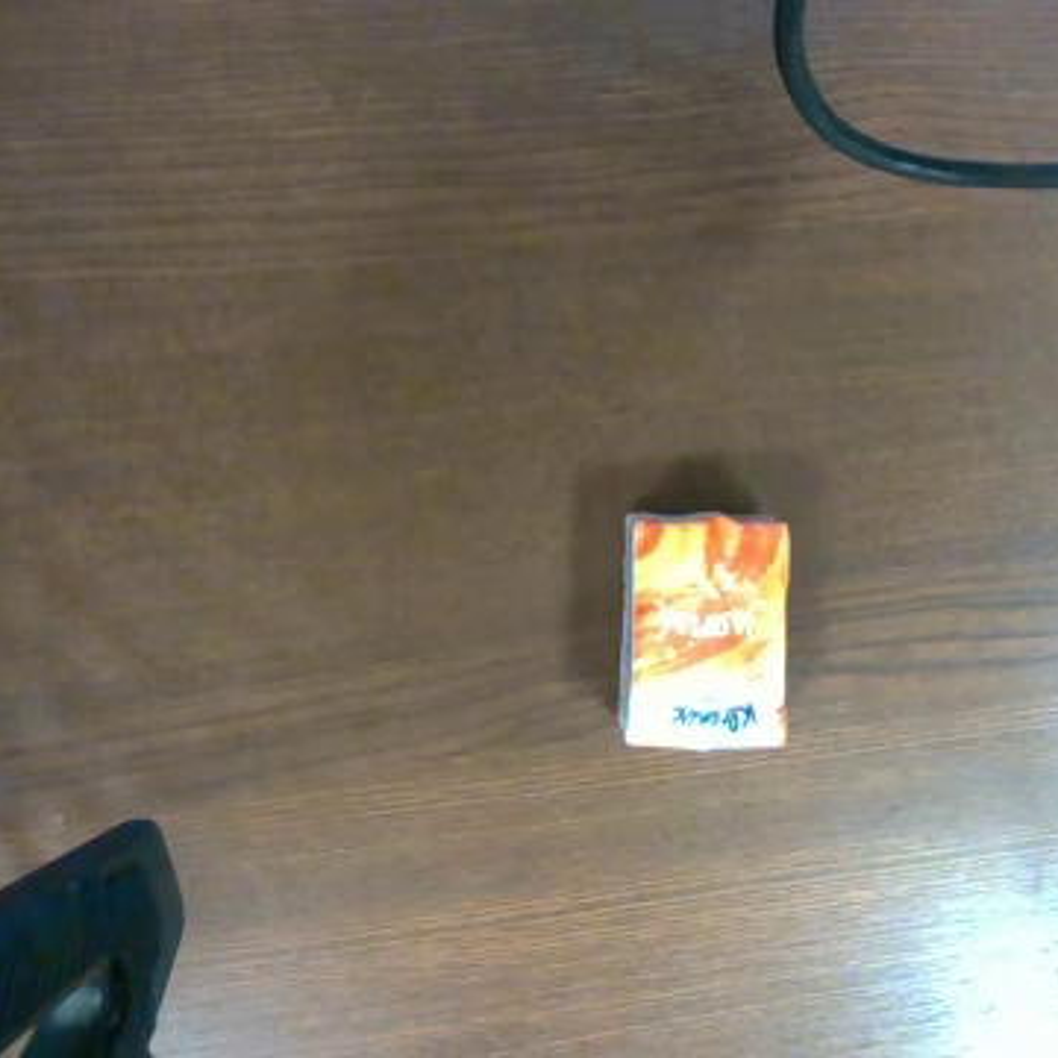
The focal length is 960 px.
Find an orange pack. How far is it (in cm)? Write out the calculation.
Pixel: (703, 606)
Opposite edges: (703, 748), (707, 516)
Apparent span = √((707 - 703)² + (748 - 516)²) = 232 px
True span ≈ 7.5 cm
Distance = focal length × true span / apparent span = 960 × 7.5 / 232 = 31.0 cm
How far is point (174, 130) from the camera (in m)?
0.314
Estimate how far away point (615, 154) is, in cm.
32.9
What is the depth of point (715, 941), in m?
0.344
